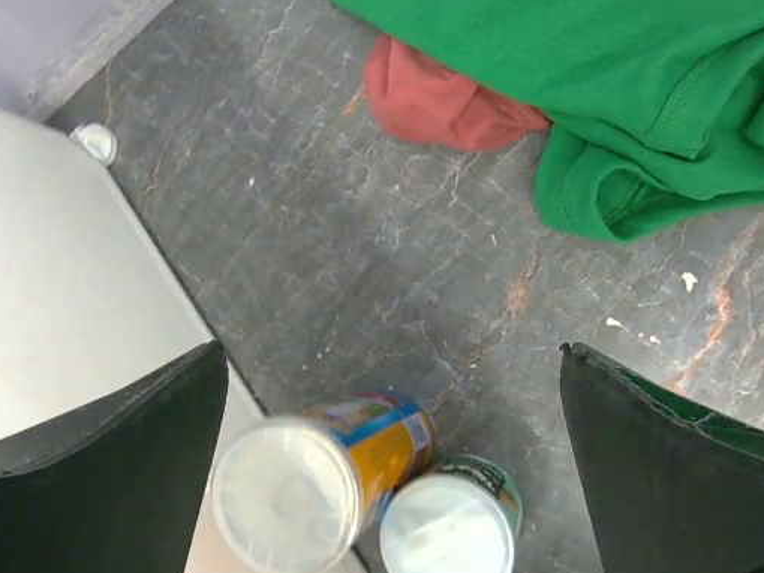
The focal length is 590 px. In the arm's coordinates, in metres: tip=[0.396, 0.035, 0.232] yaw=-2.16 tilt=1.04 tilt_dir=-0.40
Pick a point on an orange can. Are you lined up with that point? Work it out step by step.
Orange can: pixel (310, 485)
Going straight down, the gripper lands at: (498, 367)
Gap right in the picture ≈ -0.059 m
Gap up in the picture ≈ -0.049 m
Picture right, in the arm's axes = (cos(yaw), sin(yaw)) = (cos(-2.16), sin(-2.16)) = (-0.556, -0.831)
Picture up, in the arm's axes = (-sin(yaw), cos(yaw)) = (0.831, -0.556)
Move = gap right · picture right + gap up · picture up = -0.059 · (-0.556, -0.831) + (-0.049) · (0.831, -0.556) = (-0.008, 0.076) m
Goal = tip + move = (0.396, 0.035) + (-0.008, 0.076) = (0.388, 0.111) m
Length of the move = √((-0.008)² + 0.076²) = 0.076 m
Lined up (within 0.02 m)? 0.076 ≥ 0.02, so no
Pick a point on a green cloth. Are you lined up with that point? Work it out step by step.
Green cloth: pixel (623, 42)
Going straight down, the gripper lands at: (498, 367)
Gap right in the picture ≈ 0.074 m
Gap up in the picture ≈ 0.160 m
Picture right, in the arm's axes = (cos(yaw), sin(yaw)) = (cos(-2.16), sin(-2.16)) = (-0.556, -0.831)
Picture up, in the arm's axes = (-sin(yaw), cos(yaw)) = (0.831, -0.556)
Move = gap right · picture right + gap up · picture up = 0.074 · (-0.556, -0.831) + 0.160 · (0.831, -0.556) = (0.092, -0.150) m
Goal = tip + move = (0.396, 0.035) + (0.092, -0.150) = (0.488, -0.115) m
Length of the move = √(0.092² + (-0.150)²) = 0.176 m
Lined up (within 0.02 m)? 0.176 ≥ 0.02, so no
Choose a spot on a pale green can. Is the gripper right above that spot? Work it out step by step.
Pale green can: pixel (447, 539)
Going straight down, the gripper lands at: (498, 367)
Gap right in the picture ≈ -0.018 m
Gap up in the picture ≈ -0.086 m
Picture right, in the arm's axes = (cos(yaw), sin(yaw)) = (cos(-2.16), sin(-2.16)) = (-0.556, -0.831)
Picture up, in the arm's axes = (-sin(yaw), cos(yaw)) = (0.831, -0.556)
Move = gap right · picture right + gap up · picture up = -0.018 · (-0.556, -0.831) + (-0.086) · (0.831, -0.556) = (-0.061, 0.063) m
Goal = tip + move = (0.396, 0.035) + (-0.061, 0.063) = (0.335, 0.098) m
Length of the move = √((-0.061)² + 0.063²) = 0.088 m
Lined up (within 0.02 m)? 0.088 ≥ 0.02, so no
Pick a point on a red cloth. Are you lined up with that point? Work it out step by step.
Red cloth: pixel (444, 93)
Going straight down, the gripper lands at: (498, 367)
Gap right in the picture ≈ -0.021 m
Gap up in the picture ≈ 0.154 m
Picture right, in the arm's axes = (cos(yaw), sin(yaw)) = (cos(-2.16), sin(-2.16)) = (-0.556, -0.831)
Picture up, in the arm's axes = (-sin(yaw), cos(yaw)) = (0.831, -0.556)
Move = gap right · picture right + gap up · picture up = -0.021 · (-0.556, -0.831) + 0.154 · (0.831, -0.556) = (0.140, -0.068) m
Goal = tip + move = (0.396, 0.035) + (0.140, -0.068) = (0.536, -0.033) m
Length of the move = √(0.140² + (-0.068)²) = 0.156 m
Lined up (within 0.02 m)? 0.156 ≥ 0.02, so no
